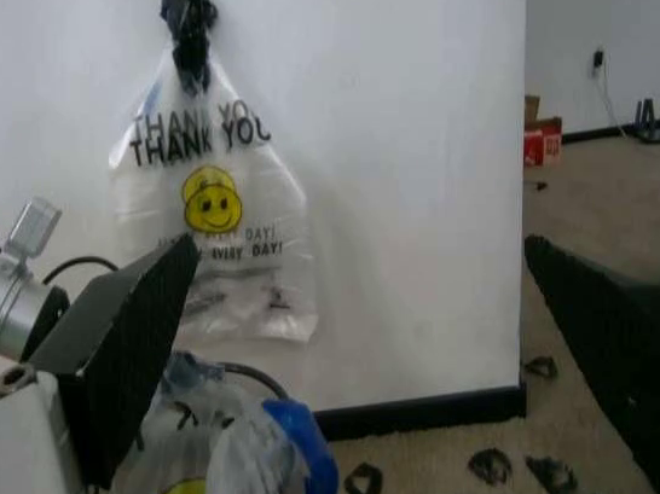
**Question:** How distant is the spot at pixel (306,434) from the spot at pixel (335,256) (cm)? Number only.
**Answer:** 31.4

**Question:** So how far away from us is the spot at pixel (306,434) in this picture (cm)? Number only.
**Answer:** 38.5

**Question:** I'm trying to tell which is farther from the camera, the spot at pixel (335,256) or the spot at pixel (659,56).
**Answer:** spot at pixel (659,56)

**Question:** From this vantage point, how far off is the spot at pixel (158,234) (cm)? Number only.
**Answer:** 61.0

